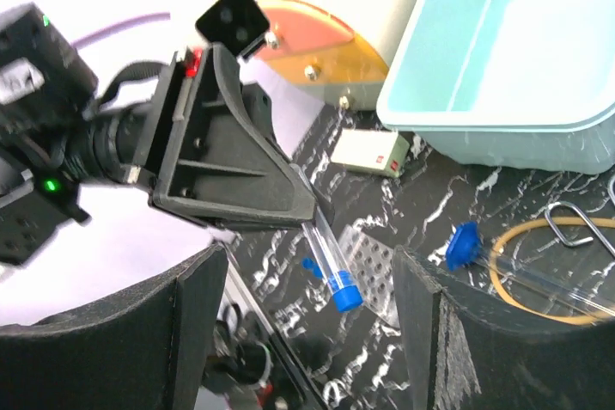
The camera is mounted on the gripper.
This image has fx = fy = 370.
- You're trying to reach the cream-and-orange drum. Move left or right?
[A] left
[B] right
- B
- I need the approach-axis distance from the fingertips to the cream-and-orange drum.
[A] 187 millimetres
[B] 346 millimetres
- B
